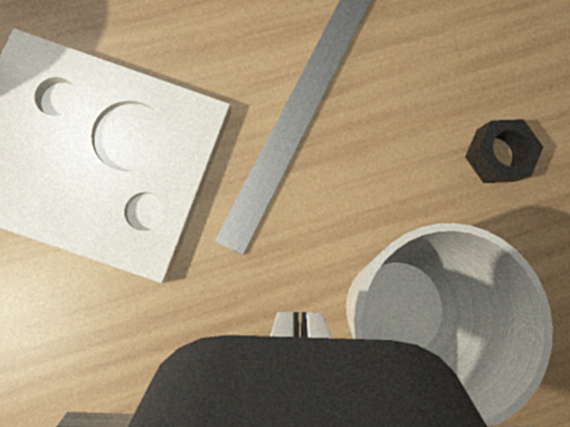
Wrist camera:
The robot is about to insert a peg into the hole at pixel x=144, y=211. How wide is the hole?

20 mm

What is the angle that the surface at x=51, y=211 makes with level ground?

0°

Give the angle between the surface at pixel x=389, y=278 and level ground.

0°

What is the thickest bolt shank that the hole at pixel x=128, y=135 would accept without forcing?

38 mm

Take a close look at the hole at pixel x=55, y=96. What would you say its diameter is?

21 mm

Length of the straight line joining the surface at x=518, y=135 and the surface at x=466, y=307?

101 mm

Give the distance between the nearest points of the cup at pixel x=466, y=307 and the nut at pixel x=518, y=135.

57 mm

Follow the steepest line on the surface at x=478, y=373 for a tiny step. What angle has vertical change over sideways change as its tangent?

81°

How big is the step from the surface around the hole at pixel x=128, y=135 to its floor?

6 mm

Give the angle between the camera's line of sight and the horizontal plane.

82°

